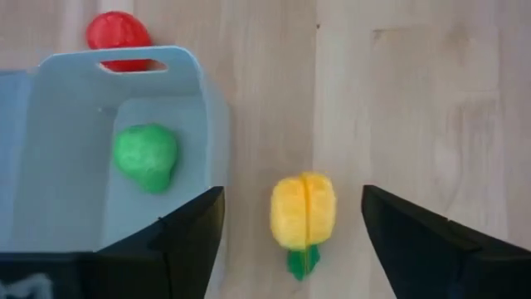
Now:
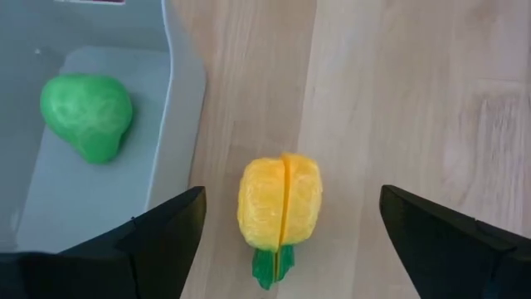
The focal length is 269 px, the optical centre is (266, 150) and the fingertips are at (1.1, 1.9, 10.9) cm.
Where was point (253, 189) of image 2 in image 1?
[281, 204]
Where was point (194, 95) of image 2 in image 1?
[226, 133]
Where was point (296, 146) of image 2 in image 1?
[312, 164]
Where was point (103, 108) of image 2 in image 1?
[158, 152]
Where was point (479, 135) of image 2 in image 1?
[463, 139]
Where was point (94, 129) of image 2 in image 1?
[153, 169]
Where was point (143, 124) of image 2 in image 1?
[186, 158]
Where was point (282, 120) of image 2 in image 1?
[298, 142]
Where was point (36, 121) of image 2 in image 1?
[105, 163]
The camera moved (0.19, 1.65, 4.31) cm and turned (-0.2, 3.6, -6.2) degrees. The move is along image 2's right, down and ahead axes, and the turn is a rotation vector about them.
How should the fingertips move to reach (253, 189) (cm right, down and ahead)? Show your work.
In image 1: (281, 204)
Lens distortion: small
Without the rotation = (281, 204) rotated by (0.2, -3.6, 6.2) degrees = (258, 203)
Shift in y = 203 − 189 = 14 px
Pixels from centre = 203 − 150 = 53 px
Depth = (focal length × move down − pixels from centre × move ahead) ÷ shift = (269 × 1.65 − 53 × 4.31) ÷ 14 = (443.85 − 228.43) ÷ 14 = 215.42 ÷ 14 = 15.4 cm
Right of the camera = (x − centre x) × depth ÷ focal length = (253 − 266) × 15.4 ÷ 269 = -0.7 cm
Down from the camera = (y − centre y) × depth ÷ focal length = (189 − 150) × 15.4 ÷ 269 = 2.2 cm
From the fingertips = (right, down, depth) − fingertips = (-0.7, 2.2, 15.4) − (1.1, 1.9, 10.9) = (-1.8, 0.3, 4.5) cm
Between the fingers? no
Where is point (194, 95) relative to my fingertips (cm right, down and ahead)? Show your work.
In image 1: (226, 133)
Lens distortion: small
Without the rotation = (226, 133) rotated by (0.2, -3.6, 6.2) degrees = (211, 127)
Shift in y = 127 − 95 = 32 px
Pixels from centre = 127 − 150 = -23 px
Depth = (focal length × move down − pixels from centre × move ahead) ÷ shift = (269 × 1.65 − (-23) × 4.31) ÷ 32 = (443.85 − (-99.13)) ÷ 32 = 542.98 ÷ 32 = 17.0 cm
Right of the camera = (x − centre x) × depth ÷ focal length = (194 − 266) × 17.0 ÷ 269 = -4.6 cm
Down from the camera = (y − centre y) × depth ÷ focal length = (95 − 150) × 17.0 ÷ 269 = -3.5 cm
From the fingertips = (right, down, depth) − fingertips = (-4.6, -3.5, 17.0) − (1.1, 1.9, 10.9) = (-5.7, -5.4, 6.1) cm
Between the fingers? no
